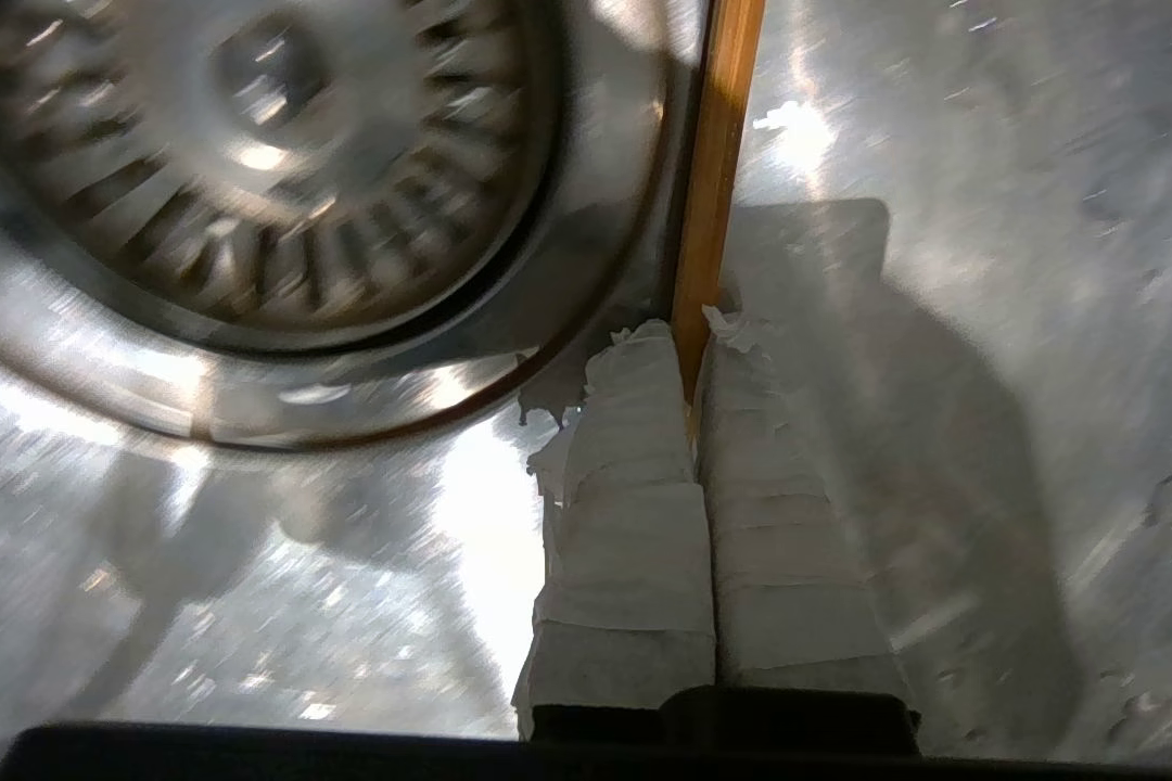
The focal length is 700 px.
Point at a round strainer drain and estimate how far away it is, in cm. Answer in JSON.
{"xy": [279, 153], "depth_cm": 11.3}
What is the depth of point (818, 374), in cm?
14.7
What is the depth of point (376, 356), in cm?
12.6
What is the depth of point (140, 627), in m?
0.133
